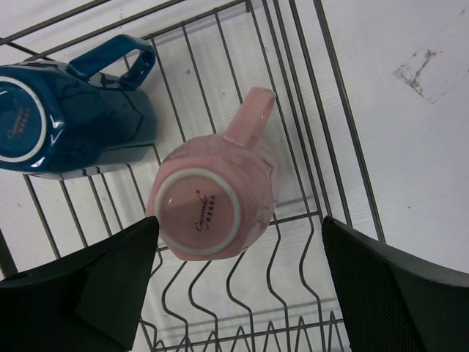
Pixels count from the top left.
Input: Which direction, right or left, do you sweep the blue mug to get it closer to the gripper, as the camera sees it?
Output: Right.
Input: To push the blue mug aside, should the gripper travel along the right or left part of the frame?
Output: Left.
